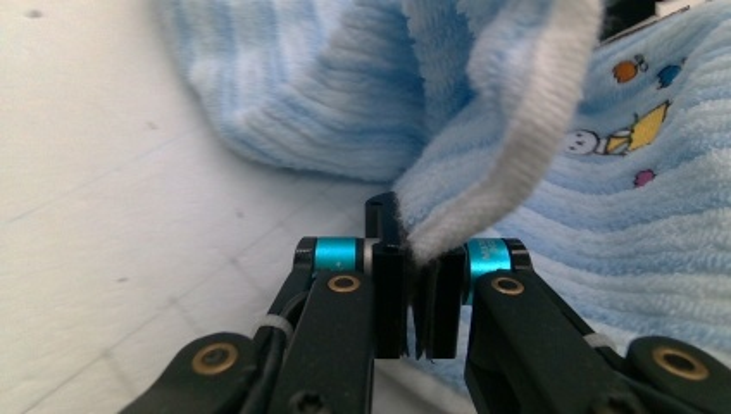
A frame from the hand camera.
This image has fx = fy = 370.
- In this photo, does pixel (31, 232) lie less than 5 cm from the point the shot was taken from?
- No.
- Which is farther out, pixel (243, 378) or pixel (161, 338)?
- Pixel (161, 338).
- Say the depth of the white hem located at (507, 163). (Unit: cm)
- 7.0 cm.
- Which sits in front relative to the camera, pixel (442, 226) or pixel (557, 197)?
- Pixel (442, 226).
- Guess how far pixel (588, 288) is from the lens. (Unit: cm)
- 10.2 cm.
